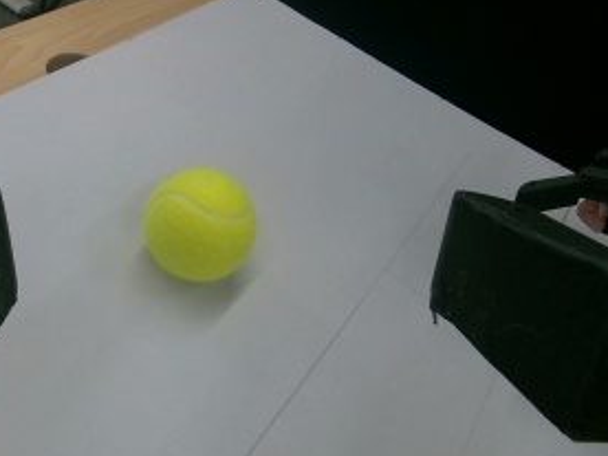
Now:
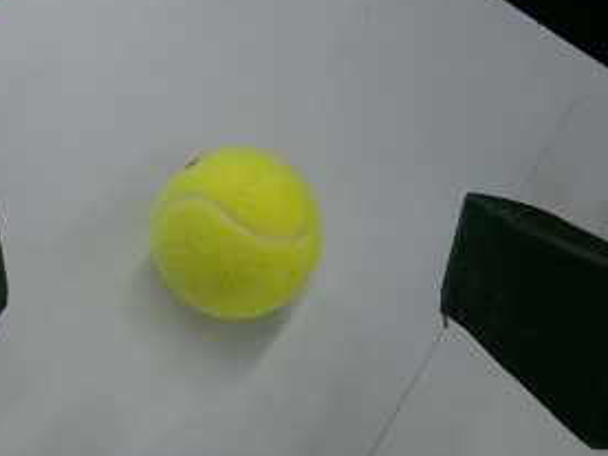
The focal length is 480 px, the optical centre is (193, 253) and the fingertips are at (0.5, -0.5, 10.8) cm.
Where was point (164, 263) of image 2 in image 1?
[151, 240]
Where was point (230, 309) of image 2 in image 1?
[195, 270]
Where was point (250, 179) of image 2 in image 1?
[205, 180]
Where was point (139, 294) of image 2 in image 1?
[135, 271]
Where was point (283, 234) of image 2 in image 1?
[227, 214]
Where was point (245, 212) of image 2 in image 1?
[202, 200]
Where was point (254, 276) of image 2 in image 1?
[208, 241]
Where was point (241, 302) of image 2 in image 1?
[201, 262]
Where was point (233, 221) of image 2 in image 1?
[194, 206]
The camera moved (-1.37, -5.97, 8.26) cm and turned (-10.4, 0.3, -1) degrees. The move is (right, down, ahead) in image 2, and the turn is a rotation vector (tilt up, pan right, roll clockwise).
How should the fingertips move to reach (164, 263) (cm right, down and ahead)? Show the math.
Same point in image 1: (151, 240)
Lens distortion: small
Corrected for the turn = (151, 240) rotated by (10.4, -0.3, 1) degrees = (149, 151)
Disparity in y = 151 - 263 = -112 px
Pixels from centre = 151 - 253 = -102 px
Depth = (focal length · move down - pixels from centre · move ahead) / disparity = (480 · (-5.97) - (-102) · 8.26) / (-112) = (-2865.6 - (-842.52)) / (-112) = -2023.08 / (-112) = 18.1 cm
Right of the camera = (x - centre x) · depth / focal length = (164 - 193) · 18.1 / 480 = -1.1 cm
Down from the camera = (y - centre y) · depth / focal length = (263 - 253) · 18.1 / 480 = 0.4 cm
Offset = (right, down, depth) - fingertips = (-1.1, 0.4, 18.1) - (0.5, -0.5, 10.8) = (-1.6, 0.9, 7.3) cm
Is that point where the fingertips would close? no
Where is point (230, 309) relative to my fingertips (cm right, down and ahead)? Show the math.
Same point in image 1: (195, 270)
Lens distortion: small
Corrected for the turn = (195, 270) rotated by (10.4, -0.3, 1) degrees = (193, 182)
Disparity in y = 182 - 309 = -127 px
Pixels from centre = 182 - 253 = -71 px
Depth = (focal length · move down - pixels from centre · move ahead) / disparity = (480 · (-5.97) - (-71) · 8.26) / (-127) = (-2865.6 - (-586.46)) / (-127) = -2279.14 / (-127) = 17.9 cm
Right of the camera = (x - centre x) · depth / focal length = (230 - 193) · 17.9 / 480 = 1.4 cm
Down from the camera = (y - centre y) · depth / focal length = (309 - 253) · 17.9 / 480 = 2.1 cm
Offset = (right, down, depth) - fingertips = (1.4, 2.1, 17.9) - (0.5, -0.5, 10.8) = (0.9, 2.6, 7.1) cm
Is that point where the fingertips would close? no
